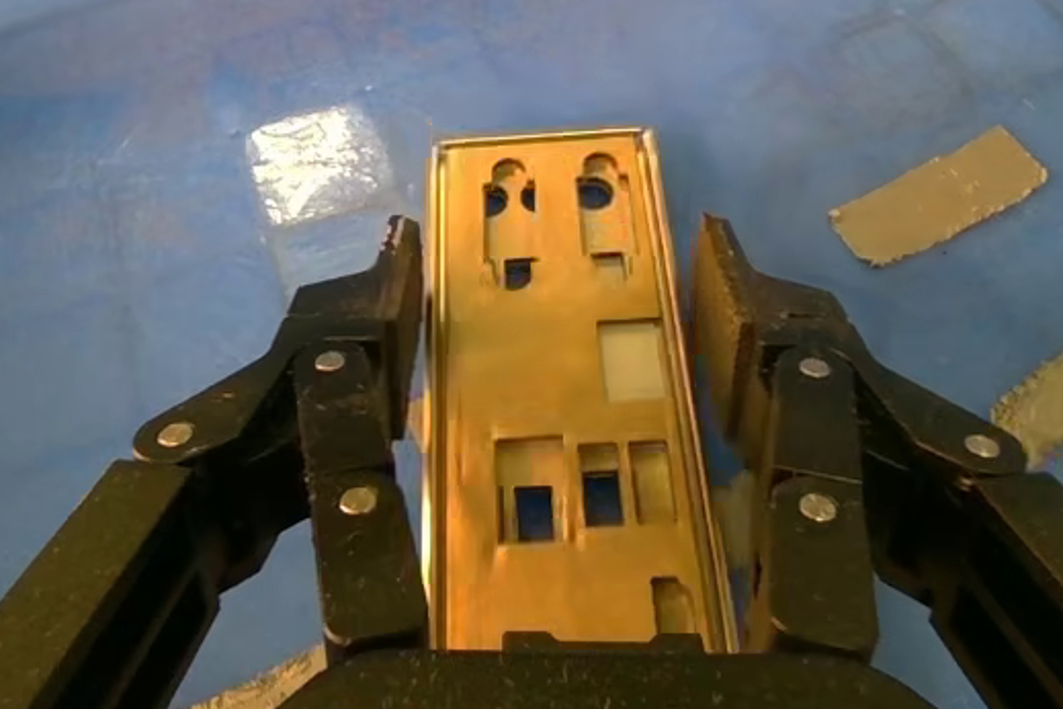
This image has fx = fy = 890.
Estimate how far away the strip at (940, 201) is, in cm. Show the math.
Physical size ≈ 1.8 cm
Endpoints: (922, 164), (957, 234)
Size in pixels = √((957 − 922)² + (234 − 164)²) = 78 px
Distance from the camera = focal length × physical size / size in pixels = 890 × 1.8 / 78 = 20.5 cm
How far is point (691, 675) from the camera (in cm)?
6.7
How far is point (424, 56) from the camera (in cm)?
23.3
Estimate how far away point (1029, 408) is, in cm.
16.5
